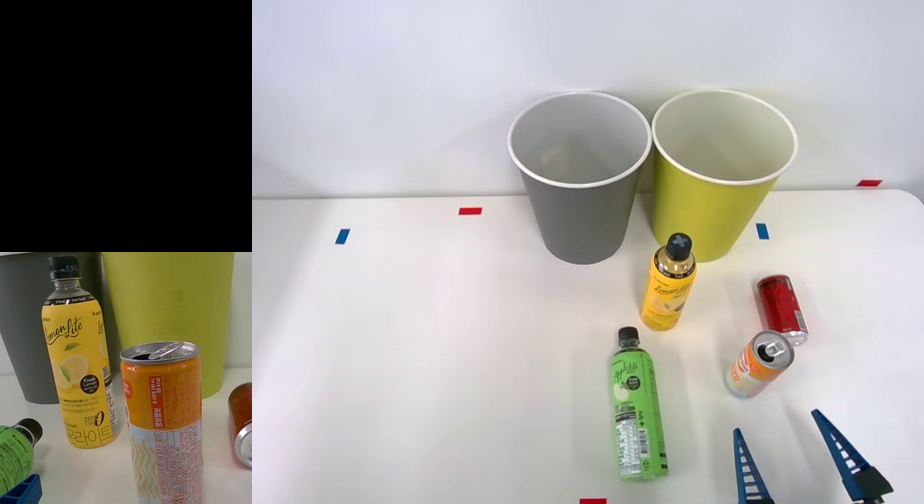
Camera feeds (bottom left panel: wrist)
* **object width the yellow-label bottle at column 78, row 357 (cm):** 6.1
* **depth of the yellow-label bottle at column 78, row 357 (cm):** 29.5
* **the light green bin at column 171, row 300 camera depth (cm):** 37.2
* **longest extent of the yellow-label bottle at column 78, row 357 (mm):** 205
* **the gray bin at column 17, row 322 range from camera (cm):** 41.9
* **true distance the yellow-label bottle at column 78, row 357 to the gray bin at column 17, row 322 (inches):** 7.2
